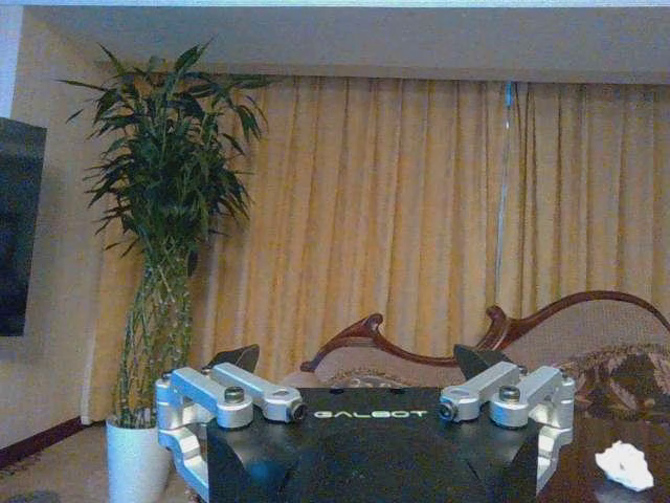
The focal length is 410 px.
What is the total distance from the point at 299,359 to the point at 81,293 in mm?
1408

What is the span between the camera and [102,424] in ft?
8.556

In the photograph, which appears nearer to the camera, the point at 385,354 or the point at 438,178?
the point at 385,354

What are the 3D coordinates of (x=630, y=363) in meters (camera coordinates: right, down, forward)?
(1.155, 0.418, 1.604)

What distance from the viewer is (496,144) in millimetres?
2511

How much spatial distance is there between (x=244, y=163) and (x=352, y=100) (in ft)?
2.627

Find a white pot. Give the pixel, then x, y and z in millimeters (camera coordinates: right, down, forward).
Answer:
(137, 464), at (-869, 906, 1776)

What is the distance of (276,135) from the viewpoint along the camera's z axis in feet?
8.659

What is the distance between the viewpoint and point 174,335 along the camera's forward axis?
2048 millimetres

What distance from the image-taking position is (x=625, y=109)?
97.44 inches

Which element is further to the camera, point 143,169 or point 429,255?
point 429,255

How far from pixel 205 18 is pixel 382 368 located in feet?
6.216

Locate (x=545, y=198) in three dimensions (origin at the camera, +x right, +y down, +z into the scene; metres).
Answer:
(1.261, -0.352, 2.472)

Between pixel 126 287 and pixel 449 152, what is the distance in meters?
2.229

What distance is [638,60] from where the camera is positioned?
2.145m

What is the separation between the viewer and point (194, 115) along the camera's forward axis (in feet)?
6.805

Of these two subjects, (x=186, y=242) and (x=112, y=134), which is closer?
(x=186, y=242)

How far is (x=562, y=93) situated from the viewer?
252.2cm
